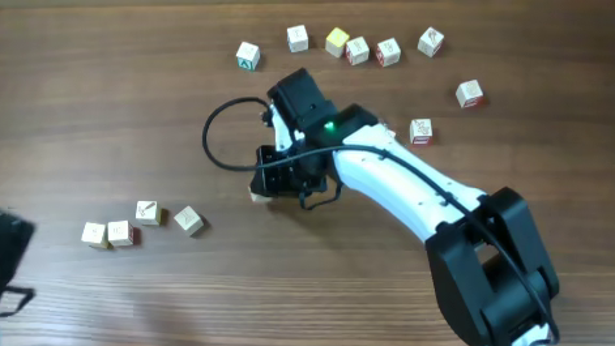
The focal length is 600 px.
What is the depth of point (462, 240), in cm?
49.8
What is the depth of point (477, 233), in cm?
53.7
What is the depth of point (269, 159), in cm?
80.7
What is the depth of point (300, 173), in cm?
77.5
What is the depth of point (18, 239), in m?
0.642
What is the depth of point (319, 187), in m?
0.840
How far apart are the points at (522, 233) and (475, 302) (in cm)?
7.2
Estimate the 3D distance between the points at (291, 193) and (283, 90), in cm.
16.0
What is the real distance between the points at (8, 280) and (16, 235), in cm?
4.8
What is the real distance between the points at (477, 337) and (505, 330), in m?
0.026
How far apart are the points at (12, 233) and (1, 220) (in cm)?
1.8
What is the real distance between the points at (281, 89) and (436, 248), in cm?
32.2
